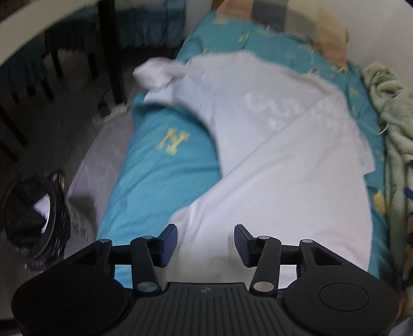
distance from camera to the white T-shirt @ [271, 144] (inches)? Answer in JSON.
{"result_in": 11.9}
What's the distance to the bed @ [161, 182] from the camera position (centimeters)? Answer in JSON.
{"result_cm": 28.4}
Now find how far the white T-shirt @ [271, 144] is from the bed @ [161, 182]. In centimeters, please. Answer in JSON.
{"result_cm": 17.8}
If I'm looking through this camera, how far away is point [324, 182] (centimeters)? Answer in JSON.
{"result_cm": 29.3}
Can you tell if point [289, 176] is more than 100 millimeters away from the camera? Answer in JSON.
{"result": true}
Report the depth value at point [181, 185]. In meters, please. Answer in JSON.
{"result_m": 0.284}
